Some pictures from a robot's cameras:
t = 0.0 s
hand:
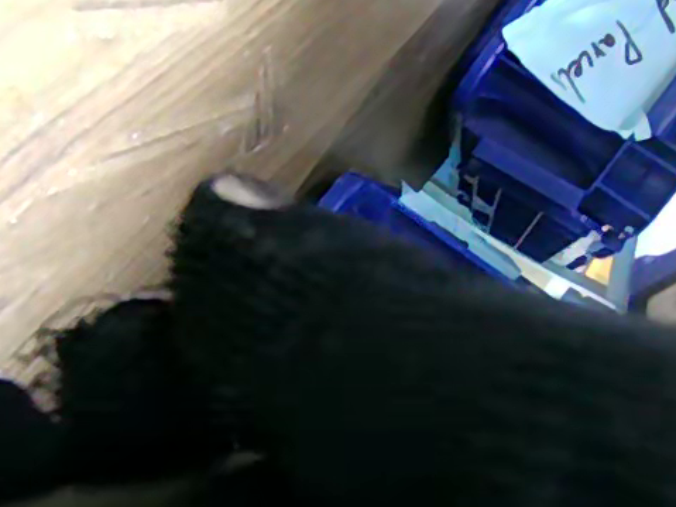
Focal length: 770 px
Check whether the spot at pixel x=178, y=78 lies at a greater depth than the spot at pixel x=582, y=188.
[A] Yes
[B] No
B
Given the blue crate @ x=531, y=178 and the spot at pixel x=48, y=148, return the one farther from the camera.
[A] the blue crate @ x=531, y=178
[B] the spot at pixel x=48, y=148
A
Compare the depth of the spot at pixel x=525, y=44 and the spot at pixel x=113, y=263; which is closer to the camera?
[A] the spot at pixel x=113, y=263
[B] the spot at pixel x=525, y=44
A
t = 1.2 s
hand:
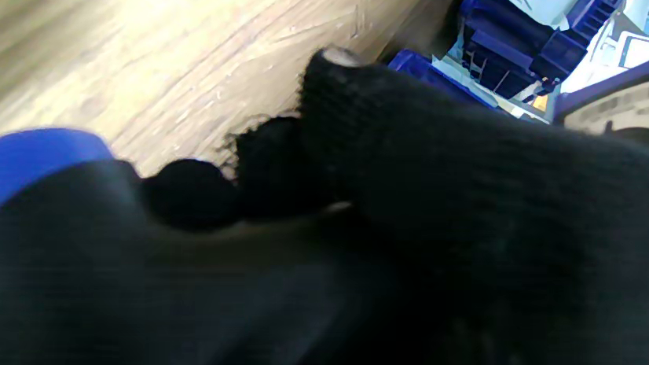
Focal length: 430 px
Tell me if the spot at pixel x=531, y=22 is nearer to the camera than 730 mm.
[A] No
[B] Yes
B
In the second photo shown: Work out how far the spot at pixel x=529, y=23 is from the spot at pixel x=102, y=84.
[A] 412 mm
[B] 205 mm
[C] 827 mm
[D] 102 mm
A
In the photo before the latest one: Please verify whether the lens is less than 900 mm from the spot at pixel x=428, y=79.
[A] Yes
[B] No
A
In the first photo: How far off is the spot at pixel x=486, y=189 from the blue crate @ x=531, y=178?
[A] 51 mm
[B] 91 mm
A
